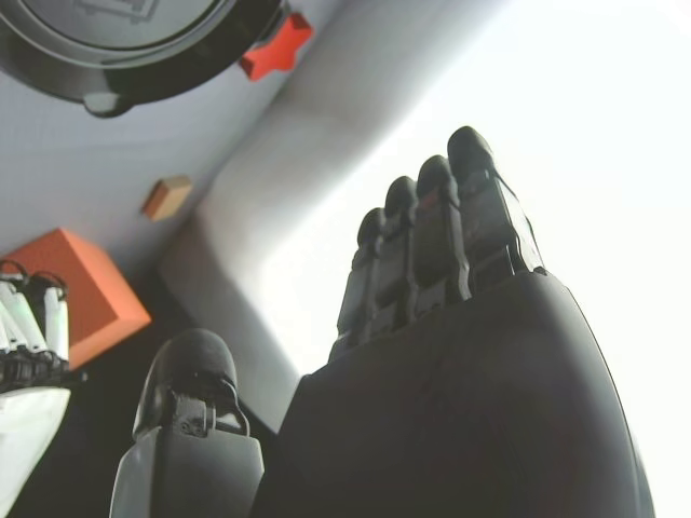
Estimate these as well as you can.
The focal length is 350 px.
I want to know how far the spot at pixel [613, 54] is from the camera.
Answer: That's 0.269 meters.
distance from camera to the spot at pixel [396, 62]?
Answer: About 0.314 meters.
Could you tell me how far apart the spot at pixel [613, 54] and the spot at pixel [112, 221] really are?
Answer: My estimate is 0.491 meters.
